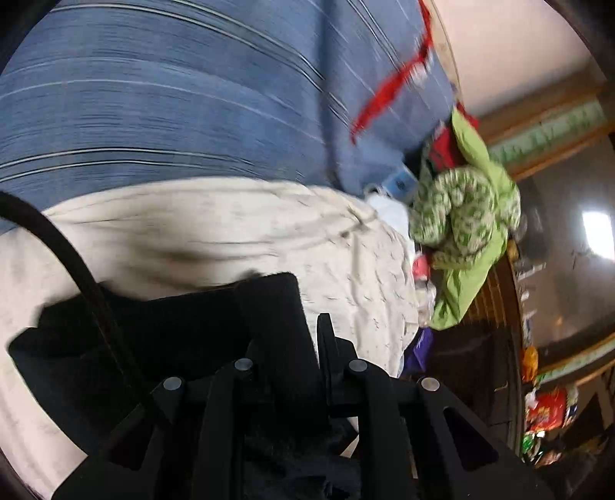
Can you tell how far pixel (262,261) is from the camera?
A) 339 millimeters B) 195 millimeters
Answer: A) 339 millimeters
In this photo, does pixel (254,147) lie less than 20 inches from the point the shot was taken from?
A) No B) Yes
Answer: B) Yes
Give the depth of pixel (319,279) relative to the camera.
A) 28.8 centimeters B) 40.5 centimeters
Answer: B) 40.5 centimeters
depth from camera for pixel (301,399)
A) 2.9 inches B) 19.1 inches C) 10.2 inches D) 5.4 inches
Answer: A) 2.9 inches
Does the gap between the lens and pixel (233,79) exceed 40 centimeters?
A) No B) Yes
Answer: A) No
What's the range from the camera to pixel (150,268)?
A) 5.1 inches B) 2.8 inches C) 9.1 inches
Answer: C) 9.1 inches
